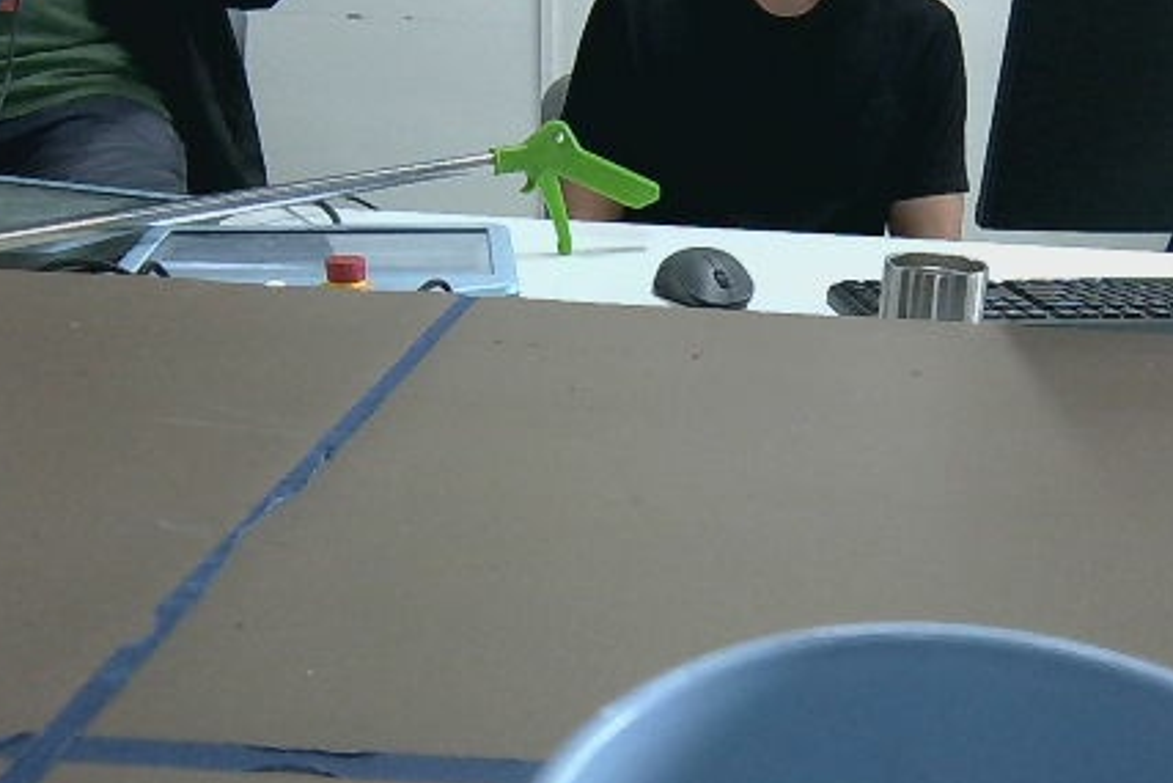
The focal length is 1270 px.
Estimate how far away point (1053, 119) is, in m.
0.693
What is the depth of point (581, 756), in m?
0.124
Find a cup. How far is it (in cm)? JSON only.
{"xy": [940, 287], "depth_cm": 68.1}
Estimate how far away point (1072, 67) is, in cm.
68.2
